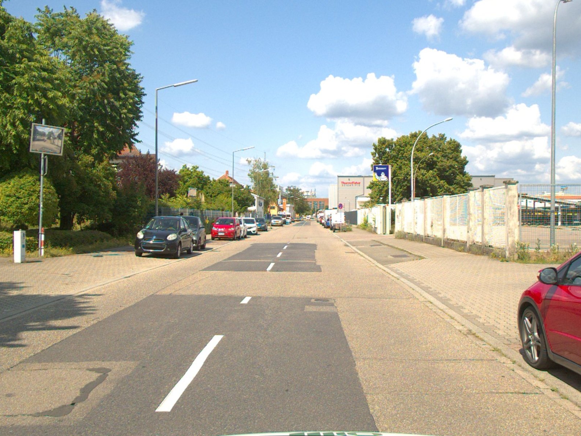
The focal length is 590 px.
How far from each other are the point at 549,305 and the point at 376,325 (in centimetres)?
305

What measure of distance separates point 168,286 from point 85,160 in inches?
634

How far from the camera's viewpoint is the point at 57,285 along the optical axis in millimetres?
13105

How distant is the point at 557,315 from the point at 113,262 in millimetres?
16440

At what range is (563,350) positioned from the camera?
551 centimetres

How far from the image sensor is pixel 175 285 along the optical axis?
13.0 metres

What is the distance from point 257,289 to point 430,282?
13.4 ft

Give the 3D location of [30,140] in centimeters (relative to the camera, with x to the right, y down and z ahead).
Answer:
(-843, -239, 1924)

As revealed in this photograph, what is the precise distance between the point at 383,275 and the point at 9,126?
45.5 ft

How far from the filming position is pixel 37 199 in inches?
814

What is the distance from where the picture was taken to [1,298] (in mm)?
10973

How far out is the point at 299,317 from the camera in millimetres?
9019

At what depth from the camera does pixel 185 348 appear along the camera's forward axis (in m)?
6.81

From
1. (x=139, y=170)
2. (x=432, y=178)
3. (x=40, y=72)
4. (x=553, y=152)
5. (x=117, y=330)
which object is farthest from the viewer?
(x=432, y=178)

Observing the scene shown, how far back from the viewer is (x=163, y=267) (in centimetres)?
1768

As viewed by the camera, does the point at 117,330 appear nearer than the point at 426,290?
Yes

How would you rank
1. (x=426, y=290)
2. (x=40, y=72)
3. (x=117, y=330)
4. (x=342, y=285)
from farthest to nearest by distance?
(x=40, y=72) > (x=342, y=285) > (x=426, y=290) > (x=117, y=330)

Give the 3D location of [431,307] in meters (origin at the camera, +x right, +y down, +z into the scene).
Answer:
(2.41, 1.46, 9.99)

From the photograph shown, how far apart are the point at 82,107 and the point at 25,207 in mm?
8412

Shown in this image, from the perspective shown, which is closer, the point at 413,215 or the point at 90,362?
the point at 90,362

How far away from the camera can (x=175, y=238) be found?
22.5 metres

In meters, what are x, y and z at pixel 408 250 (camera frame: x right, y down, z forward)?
(5.10, 1.33, 25.15)

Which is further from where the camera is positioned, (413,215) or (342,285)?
(413,215)
